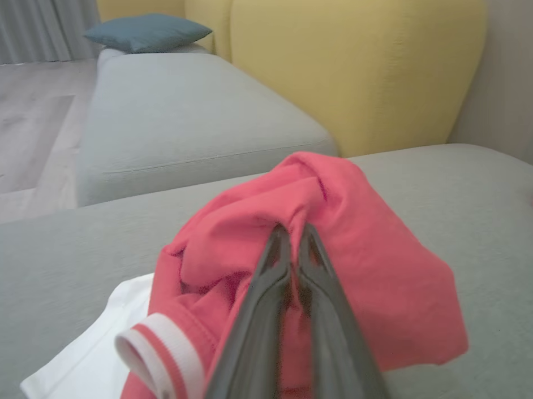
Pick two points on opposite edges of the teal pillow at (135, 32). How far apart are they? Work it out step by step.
Actual span ≈ 64.5 cm
Endpoints: (84, 34), (211, 31)
Span in the image = √((211 - 84)² + (34 - 31)²) = 127 px
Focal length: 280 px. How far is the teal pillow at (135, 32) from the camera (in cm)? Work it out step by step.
Distance from the camera = focal length · actual span / span in the image = 280 · 64.5 / 127 = 142.2 cm
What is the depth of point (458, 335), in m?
0.12
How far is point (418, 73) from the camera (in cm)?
58.3
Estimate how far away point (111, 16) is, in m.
2.07
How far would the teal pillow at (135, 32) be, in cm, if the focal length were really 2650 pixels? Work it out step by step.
Distance from the camera = focal length · actual span / span in the image = 2650 · 64.5 / 127 = 1345.9 cm
